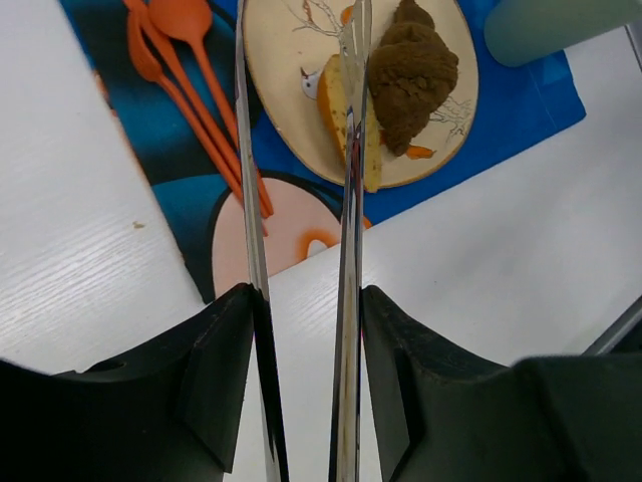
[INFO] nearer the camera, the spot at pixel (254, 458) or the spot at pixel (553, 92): The spot at pixel (254, 458).
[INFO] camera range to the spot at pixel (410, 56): 281 mm.
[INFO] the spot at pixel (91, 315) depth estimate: 263 mm.
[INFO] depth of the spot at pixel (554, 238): 404 mm.
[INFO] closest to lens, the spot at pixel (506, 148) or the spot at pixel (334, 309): The spot at pixel (334, 309).
